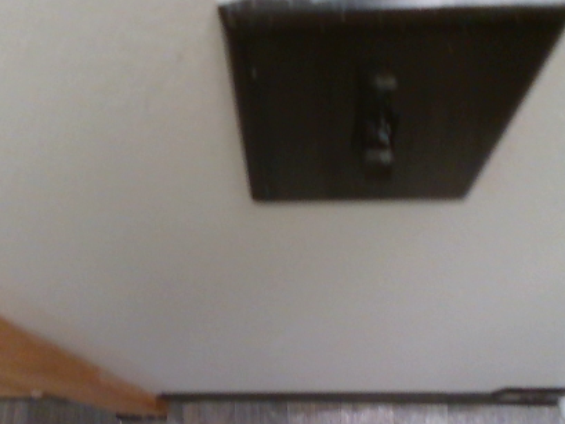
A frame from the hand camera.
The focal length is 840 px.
**Not the pixel distance, the real one: how far is the spot at x=504, y=86 from the spot at x=333, y=25?**
My estimate is 4.2 centimetres.

**What is the depth value of the spot at x=493, y=123?**
Looks like 18.3 centimetres.

**From where this photo was taken, how far away is the spot at x=333, y=25?**
It's about 14.5 centimetres away.

**What's the z-distance of the spot at x=531, y=46 from the camera?**
About 15.4 centimetres.

**Is the spot at x=495, y=61 less than 40 centimetres from the camera?**
yes

